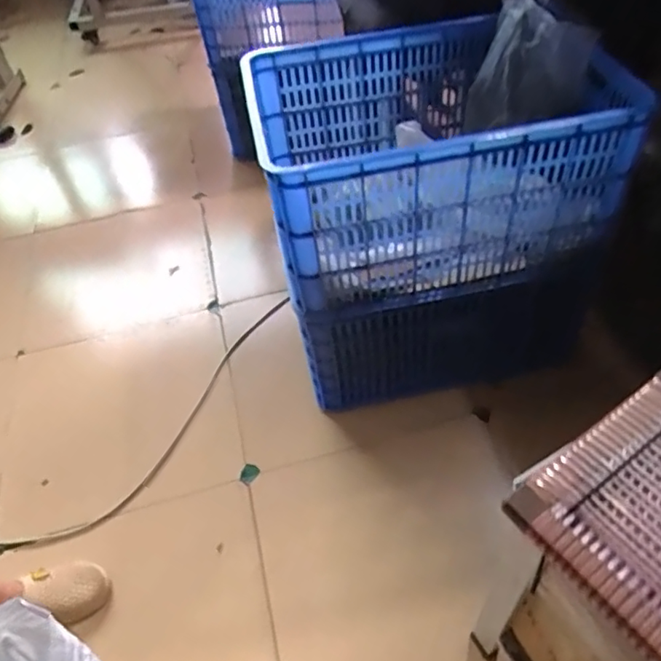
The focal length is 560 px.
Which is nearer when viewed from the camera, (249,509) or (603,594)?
(603,594)

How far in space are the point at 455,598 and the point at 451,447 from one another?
0.918 ft

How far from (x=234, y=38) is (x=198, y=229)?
628 millimetres

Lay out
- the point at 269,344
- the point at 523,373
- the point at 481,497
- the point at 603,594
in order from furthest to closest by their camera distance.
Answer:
1. the point at 269,344
2. the point at 523,373
3. the point at 481,497
4. the point at 603,594

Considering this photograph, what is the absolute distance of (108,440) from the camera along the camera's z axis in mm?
1251

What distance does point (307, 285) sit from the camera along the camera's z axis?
3.071 feet

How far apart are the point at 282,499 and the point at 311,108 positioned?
2.495 feet

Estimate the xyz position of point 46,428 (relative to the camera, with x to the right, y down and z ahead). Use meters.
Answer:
(-0.638, 0.221, 1.292)

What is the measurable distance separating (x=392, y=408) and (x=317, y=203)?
517 millimetres

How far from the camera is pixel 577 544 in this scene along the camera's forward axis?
422 mm

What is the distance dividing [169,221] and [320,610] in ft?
4.909

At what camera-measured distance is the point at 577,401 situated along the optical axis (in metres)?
1.110

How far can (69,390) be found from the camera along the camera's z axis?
1.362 m

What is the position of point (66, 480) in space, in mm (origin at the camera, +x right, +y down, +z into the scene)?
(-549, 315, 1194)

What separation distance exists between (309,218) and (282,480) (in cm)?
54.6

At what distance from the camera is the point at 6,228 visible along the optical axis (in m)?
2.300

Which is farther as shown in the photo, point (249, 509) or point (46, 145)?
point (46, 145)

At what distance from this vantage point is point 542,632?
0.647m

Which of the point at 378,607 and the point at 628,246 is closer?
the point at 378,607

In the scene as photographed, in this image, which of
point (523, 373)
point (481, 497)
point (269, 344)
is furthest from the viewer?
point (269, 344)

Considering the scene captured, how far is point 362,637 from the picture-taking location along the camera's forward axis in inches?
36.62

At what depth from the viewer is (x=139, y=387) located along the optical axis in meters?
1.339

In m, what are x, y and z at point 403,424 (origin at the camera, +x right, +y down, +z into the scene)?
(0.153, 0.195, 1.160)
